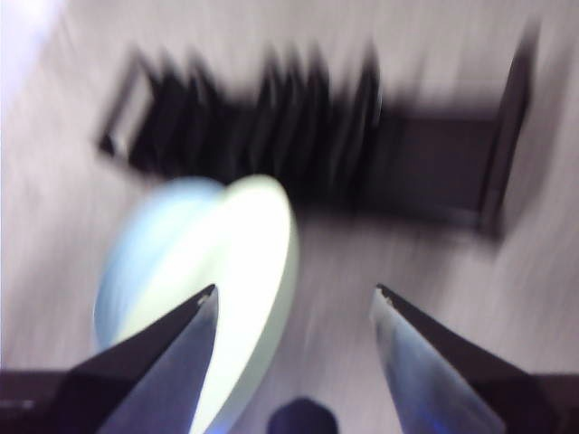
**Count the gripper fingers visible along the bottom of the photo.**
There are two gripper fingers.

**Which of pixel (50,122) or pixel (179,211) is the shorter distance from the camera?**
pixel (179,211)

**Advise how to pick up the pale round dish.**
Grip its rim gently and lift slowly.

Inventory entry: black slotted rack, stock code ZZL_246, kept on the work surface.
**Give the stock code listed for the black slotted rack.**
ZZL_246

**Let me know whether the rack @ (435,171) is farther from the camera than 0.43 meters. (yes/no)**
no

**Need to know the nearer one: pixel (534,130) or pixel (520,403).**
pixel (520,403)

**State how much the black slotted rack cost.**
The photo can't show what the rack cost.

